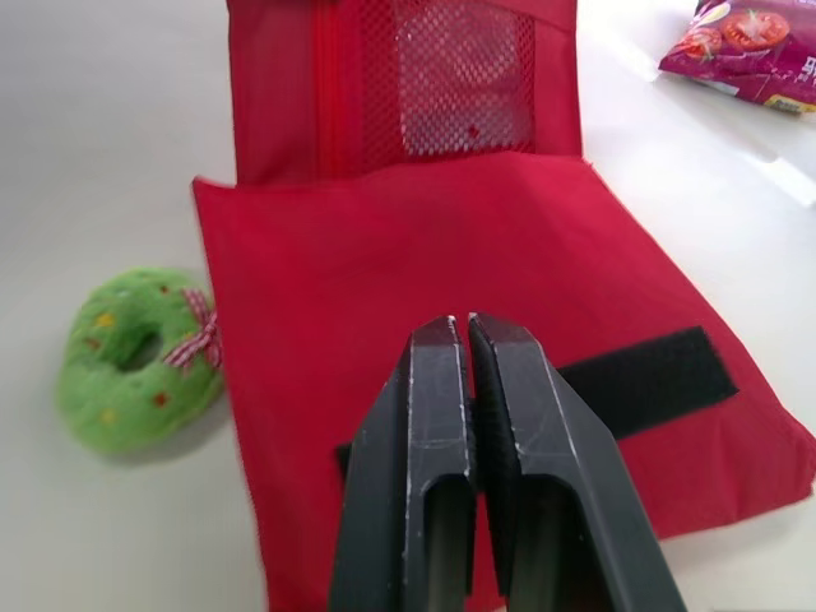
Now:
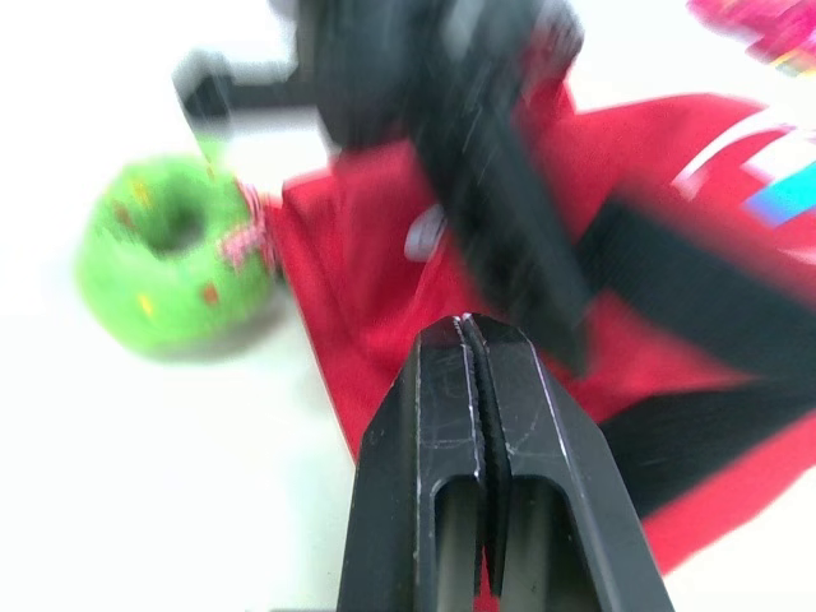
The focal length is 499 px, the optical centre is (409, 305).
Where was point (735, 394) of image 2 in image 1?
hidden
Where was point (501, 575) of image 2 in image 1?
on the gripper
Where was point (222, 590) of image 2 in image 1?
out of view
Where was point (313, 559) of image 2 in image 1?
out of view
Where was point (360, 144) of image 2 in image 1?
moved
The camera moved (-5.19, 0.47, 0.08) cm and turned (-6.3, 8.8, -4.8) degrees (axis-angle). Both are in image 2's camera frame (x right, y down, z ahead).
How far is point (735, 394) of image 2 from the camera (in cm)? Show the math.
Same point in image 1: hidden, so can't triangulate
Depth ≈ 11.4 cm
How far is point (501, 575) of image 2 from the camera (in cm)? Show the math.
Same point in image 1: it moves with the camera, so can't triangulate
Depth ≈ 6.3 cm
